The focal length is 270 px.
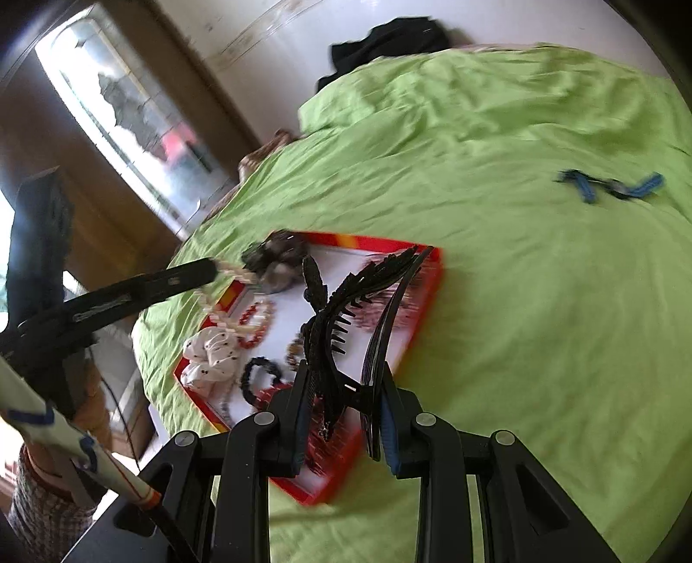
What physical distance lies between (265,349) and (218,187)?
100.8cm

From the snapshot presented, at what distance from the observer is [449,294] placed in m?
0.245

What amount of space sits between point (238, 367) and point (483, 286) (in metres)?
0.278

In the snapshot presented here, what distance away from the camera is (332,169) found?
1.591 ft

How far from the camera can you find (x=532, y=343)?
7.11 inches

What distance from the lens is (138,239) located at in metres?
0.784

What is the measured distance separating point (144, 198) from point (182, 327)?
2.508 feet

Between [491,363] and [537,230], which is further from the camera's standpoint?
[537,230]

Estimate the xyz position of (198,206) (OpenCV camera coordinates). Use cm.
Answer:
(-61.3, -38.9, 96.6)

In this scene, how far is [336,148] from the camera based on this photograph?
1.589 ft

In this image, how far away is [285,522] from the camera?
16.6cm

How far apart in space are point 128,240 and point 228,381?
888 mm

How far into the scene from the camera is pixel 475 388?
0.185 m

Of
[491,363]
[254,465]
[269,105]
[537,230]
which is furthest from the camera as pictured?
[269,105]

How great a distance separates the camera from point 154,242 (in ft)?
2.761

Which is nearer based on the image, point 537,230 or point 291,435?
point 291,435

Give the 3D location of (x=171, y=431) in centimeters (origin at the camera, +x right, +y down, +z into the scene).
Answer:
(-23.9, 18.7, 28.1)

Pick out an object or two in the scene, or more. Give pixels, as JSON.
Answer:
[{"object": "window", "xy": [130, 130]}]
